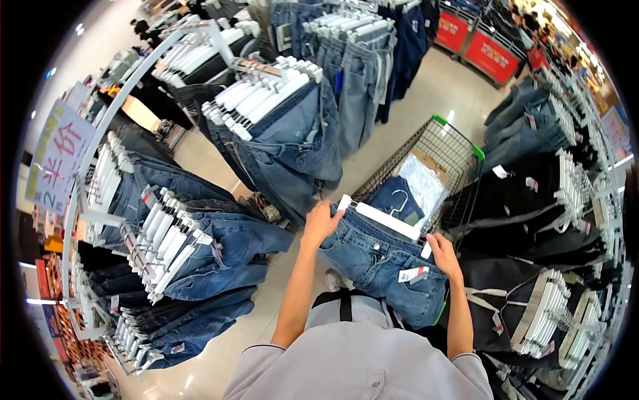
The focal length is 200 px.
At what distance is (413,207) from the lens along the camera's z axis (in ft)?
3.328

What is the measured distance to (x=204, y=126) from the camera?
0.539 m

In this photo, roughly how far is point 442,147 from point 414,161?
201 mm

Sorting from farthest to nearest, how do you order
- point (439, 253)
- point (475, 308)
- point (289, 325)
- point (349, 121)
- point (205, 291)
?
point (349, 121) → point (205, 291) → point (475, 308) → point (439, 253) → point (289, 325)

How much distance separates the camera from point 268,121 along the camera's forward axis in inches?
20.06

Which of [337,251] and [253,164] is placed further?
[253,164]

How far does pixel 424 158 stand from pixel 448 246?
0.814m

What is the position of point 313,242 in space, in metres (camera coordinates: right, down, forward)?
(-0.038, 0.069, 0.488)

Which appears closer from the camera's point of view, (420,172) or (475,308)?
(475,308)

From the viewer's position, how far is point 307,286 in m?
0.461

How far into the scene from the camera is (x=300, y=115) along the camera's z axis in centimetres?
57.9

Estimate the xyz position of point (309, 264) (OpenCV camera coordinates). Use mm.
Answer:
(-48, 122, 470)

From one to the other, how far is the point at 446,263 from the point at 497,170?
2.771 ft

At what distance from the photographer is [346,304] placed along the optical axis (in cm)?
54.7

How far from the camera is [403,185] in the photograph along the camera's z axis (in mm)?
1062

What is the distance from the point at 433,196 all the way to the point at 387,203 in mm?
312

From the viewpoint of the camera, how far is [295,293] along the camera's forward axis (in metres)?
0.437

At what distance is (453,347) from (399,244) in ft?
1.113

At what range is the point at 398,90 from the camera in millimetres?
1467

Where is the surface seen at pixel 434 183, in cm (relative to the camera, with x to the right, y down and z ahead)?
(62.5, -17.6, 108.7)

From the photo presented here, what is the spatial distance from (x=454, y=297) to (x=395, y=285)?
177 mm

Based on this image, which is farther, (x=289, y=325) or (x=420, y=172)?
(x=420, y=172)

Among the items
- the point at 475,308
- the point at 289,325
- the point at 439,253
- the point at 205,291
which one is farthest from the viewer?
the point at 205,291
